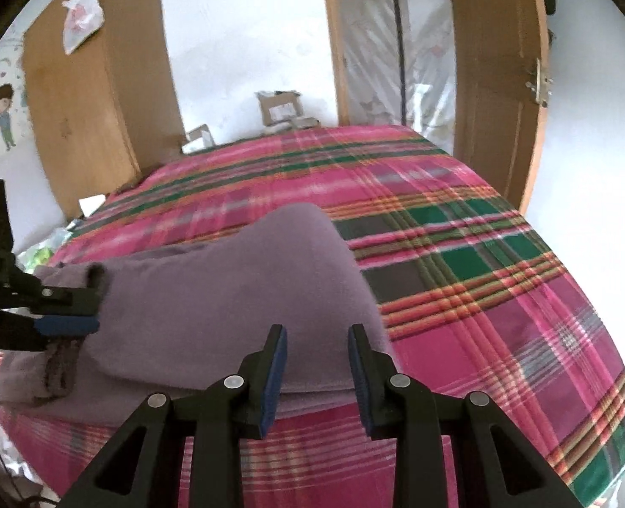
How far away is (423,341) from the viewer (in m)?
0.140

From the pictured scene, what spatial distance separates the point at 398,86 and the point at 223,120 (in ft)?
3.952

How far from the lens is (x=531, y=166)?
0.709 metres

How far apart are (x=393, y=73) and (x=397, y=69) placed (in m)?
0.042

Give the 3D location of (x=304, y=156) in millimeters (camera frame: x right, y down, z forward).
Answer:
(-15, -171, 434)

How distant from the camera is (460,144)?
1.517 metres

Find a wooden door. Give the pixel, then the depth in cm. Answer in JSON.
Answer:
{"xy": [495, 100], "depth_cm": 88.6}

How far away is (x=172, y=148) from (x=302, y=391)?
1583mm

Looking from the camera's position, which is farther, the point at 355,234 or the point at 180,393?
the point at 355,234

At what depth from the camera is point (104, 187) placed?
101.8 centimetres

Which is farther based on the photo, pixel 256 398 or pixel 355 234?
pixel 355 234

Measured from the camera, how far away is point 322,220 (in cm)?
18.5

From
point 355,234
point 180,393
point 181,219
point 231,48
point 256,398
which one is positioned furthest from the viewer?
point 231,48

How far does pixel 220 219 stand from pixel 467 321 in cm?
26.6

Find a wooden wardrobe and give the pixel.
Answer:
(80, 121)

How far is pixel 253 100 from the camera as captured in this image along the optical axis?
4.339ft

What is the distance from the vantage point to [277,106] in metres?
1.238

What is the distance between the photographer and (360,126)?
596mm

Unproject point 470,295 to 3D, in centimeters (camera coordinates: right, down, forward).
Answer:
(11.3, 2.9, 16.0)
